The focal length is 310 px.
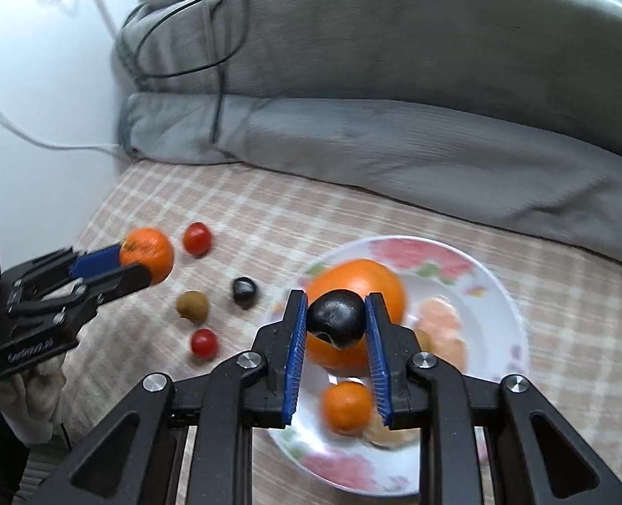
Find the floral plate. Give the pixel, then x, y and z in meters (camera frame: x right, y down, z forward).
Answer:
[496, 303], at (0.123, 0.037, 0.180)

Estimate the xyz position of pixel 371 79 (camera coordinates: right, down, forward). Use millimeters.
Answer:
(53, -153, 243)

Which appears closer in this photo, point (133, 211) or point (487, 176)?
point (487, 176)

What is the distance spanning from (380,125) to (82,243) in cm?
43.7

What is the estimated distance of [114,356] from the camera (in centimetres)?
26.3

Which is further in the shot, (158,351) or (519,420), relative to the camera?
(158,351)

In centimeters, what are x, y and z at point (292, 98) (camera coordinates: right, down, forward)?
(-2.1, -15.7, 29.2)

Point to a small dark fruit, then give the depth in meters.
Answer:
(336,318), 0.115 meters

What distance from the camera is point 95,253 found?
7.55 inches

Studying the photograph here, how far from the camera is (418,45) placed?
192mm

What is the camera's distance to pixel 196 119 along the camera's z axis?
1.175 feet

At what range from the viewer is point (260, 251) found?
11.38 inches

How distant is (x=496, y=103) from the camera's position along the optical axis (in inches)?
7.78

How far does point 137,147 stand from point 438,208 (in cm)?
43.2

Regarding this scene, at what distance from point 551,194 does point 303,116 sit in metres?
0.236

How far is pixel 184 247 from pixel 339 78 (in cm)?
22.4

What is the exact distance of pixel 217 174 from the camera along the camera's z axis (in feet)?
1.191

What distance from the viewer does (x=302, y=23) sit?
0.721 ft

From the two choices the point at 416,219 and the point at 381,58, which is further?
the point at 416,219

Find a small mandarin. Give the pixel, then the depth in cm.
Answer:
(347, 409), 16.5 cm

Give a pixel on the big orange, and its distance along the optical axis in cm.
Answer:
(371,279), 17.8 cm
